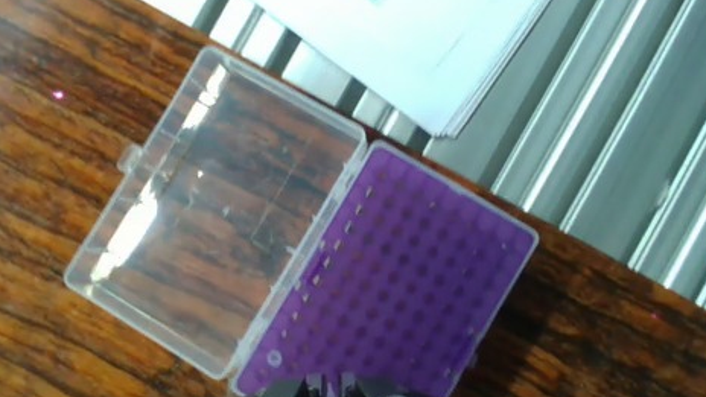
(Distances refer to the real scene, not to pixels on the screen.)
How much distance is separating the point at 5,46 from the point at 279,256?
0.537 ft

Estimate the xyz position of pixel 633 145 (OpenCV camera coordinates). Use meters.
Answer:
(0.141, -0.027, 0.347)

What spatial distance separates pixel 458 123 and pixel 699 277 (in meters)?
0.14

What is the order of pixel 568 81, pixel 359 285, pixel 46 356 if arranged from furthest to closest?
pixel 568 81 > pixel 46 356 > pixel 359 285

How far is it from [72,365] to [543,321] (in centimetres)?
22.7

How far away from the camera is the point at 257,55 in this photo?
1.100 feet

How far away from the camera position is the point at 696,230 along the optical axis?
348mm

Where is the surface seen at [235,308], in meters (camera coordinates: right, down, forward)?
(-0.057, 0.053, 0.329)

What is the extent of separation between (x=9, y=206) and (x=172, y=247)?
3.09 inches

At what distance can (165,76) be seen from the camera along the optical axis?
33.0cm

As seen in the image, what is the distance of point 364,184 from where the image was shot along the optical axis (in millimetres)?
290

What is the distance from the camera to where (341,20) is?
336 mm

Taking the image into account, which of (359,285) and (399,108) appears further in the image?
(399,108)

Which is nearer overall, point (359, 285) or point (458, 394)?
point (359, 285)

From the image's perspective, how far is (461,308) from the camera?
29.1 centimetres

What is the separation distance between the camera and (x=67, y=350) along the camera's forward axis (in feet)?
1.06

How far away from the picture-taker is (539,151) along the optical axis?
1.129 ft

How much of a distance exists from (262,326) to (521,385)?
0.14m

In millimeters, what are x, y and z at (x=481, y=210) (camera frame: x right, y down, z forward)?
(55, 5, 293)

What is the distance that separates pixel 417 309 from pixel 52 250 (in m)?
0.17

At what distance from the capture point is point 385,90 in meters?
0.34

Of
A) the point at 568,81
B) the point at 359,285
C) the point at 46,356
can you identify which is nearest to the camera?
the point at 359,285

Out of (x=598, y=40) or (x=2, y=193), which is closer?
(x=2, y=193)
